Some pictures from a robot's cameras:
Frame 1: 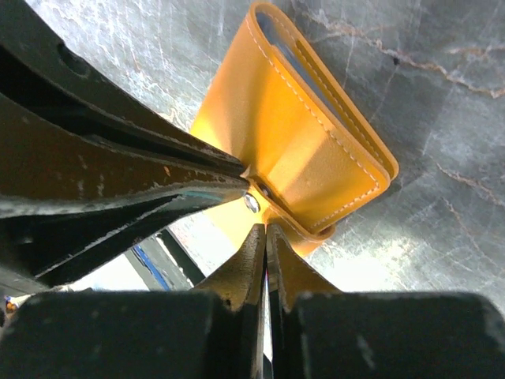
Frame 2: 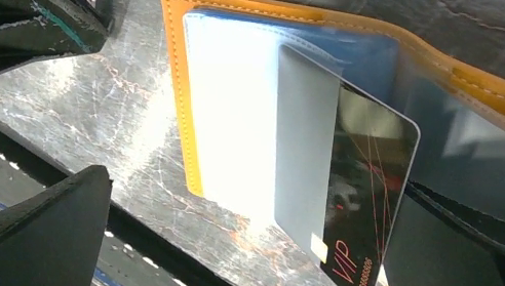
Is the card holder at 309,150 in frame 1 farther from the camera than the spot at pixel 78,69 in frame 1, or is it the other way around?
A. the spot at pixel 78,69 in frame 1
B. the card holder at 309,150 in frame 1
B
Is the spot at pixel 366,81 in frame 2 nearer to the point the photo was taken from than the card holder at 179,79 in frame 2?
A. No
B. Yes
B
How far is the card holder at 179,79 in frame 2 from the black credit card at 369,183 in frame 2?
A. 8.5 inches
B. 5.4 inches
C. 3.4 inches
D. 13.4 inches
C
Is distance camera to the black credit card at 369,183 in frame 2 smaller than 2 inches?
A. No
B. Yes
A
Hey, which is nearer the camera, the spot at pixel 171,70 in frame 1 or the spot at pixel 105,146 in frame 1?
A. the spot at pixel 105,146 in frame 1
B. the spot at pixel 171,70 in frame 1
A
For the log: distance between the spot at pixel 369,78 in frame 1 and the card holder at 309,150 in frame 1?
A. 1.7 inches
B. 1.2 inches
B
